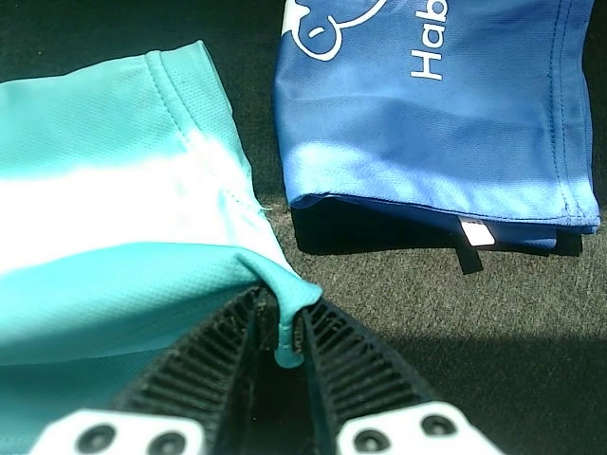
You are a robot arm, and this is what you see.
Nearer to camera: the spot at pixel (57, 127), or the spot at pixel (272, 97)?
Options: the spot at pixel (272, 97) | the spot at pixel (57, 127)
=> the spot at pixel (57, 127)
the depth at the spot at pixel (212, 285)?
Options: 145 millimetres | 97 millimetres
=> 145 millimetres
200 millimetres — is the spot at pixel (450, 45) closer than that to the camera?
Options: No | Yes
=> No
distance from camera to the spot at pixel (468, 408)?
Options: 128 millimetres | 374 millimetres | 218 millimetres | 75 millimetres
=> 218 millimetres
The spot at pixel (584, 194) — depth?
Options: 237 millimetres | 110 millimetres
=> 237 millimetres
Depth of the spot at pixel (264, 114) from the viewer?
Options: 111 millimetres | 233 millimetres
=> 233 millimetres
